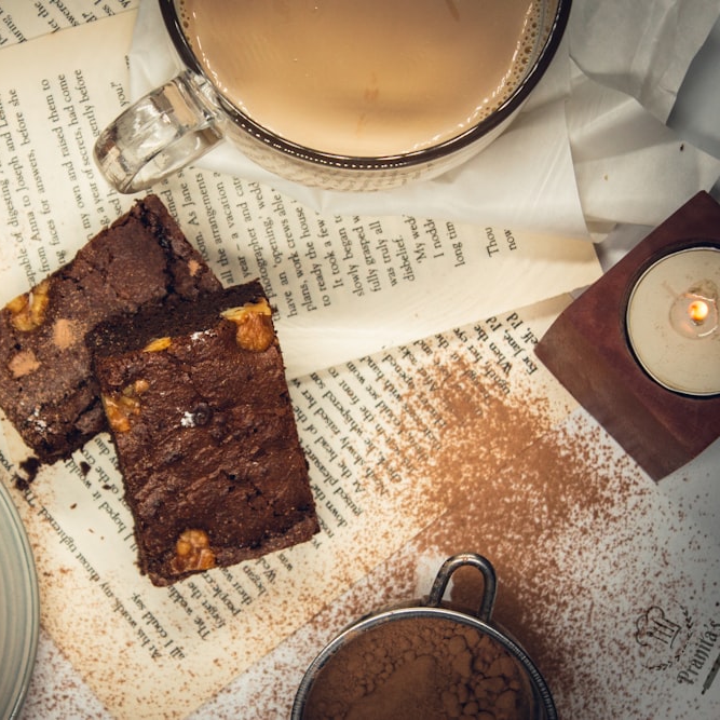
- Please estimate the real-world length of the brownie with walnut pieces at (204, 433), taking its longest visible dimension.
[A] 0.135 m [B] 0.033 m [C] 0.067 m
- [C] 0.067 m
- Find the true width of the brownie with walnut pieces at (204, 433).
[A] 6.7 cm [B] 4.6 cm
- [B] 4.6 cm
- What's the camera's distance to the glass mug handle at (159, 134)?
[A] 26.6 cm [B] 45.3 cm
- [A] 26.6 cm
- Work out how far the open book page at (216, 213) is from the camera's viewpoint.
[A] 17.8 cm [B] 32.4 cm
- [B] 32.4 cm
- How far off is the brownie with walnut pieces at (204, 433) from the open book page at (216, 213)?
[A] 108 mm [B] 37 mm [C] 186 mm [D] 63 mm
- [D] 63 mm
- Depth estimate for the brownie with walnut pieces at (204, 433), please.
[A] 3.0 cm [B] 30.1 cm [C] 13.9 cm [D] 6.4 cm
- [B] 30.1 cm
